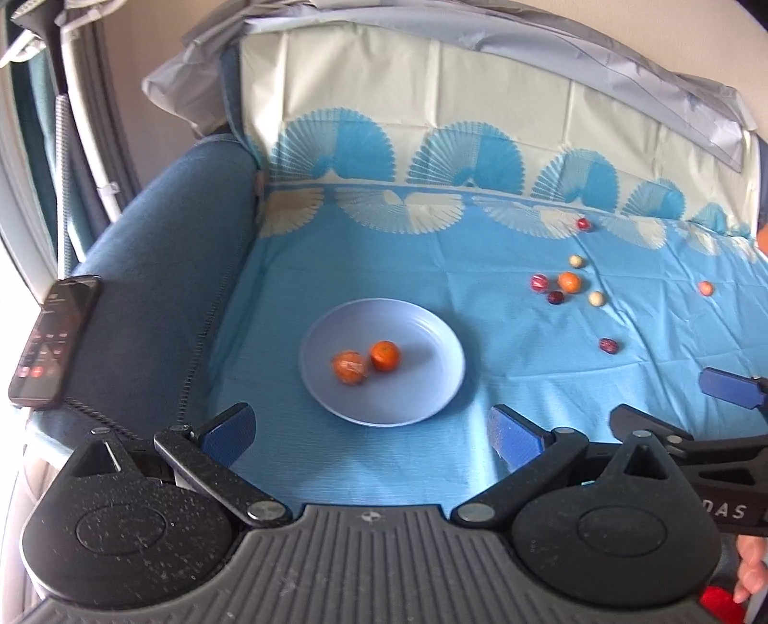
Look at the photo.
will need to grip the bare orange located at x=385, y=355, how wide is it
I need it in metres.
0.037 m
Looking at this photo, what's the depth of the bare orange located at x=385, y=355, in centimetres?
Close to 41.3 cm.
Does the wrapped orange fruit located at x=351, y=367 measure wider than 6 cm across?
no
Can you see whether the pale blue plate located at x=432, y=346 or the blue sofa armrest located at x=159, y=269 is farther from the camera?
The pale blue plate is the farther one.
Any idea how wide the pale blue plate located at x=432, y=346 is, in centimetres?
Probably around 19.5 cm.
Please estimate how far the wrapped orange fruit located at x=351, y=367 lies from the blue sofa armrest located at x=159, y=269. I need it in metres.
About 0.251 m.
